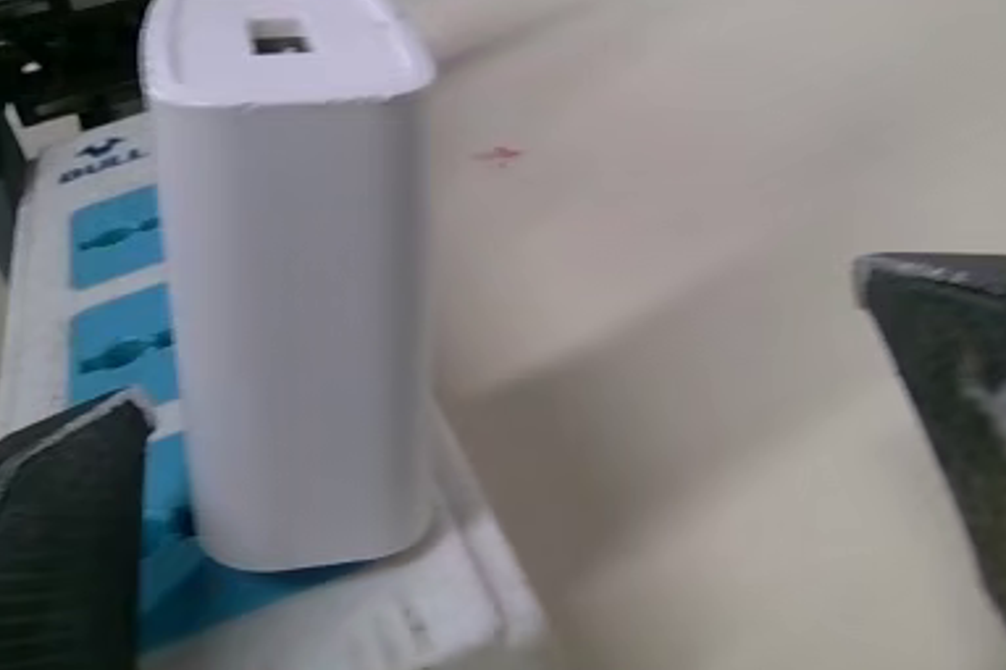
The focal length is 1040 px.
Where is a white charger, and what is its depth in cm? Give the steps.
Position in the image: (284, 88)
Edges: (172, 275), (424, 275)
Apparent size = 424 - 172 = 252 px
True size: about 2.1 cm
Distance from the camera = focal length * true size / apparent size = 1040 * 2.1 / 252 = 8.7 cm
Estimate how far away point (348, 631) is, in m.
0.091
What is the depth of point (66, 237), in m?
0.179
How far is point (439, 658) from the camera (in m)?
0.088
